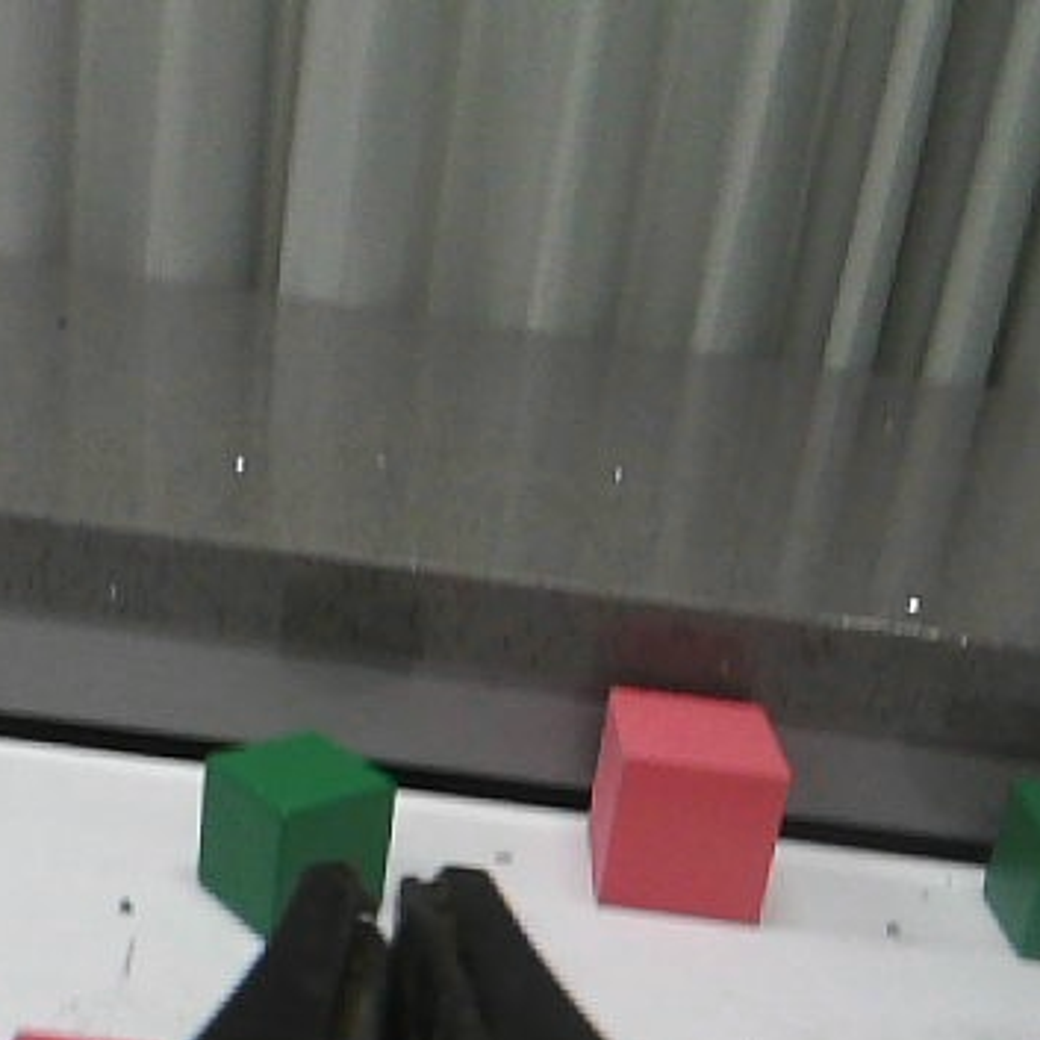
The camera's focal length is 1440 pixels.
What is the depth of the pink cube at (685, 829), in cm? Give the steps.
Actual span ≈ 8.3 cm
Edges: (675, 912), (703, 699)
Span in the image = sqrt((703 - 675)^2 + (912 - 699)^2) = 215 px
Depth = focal length * actual span / span in the image = 1440 * 8.3 / 215 = 55.6 cm
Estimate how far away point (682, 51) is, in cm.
111.7
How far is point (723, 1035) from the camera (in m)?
0.465
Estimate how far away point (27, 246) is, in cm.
116.9
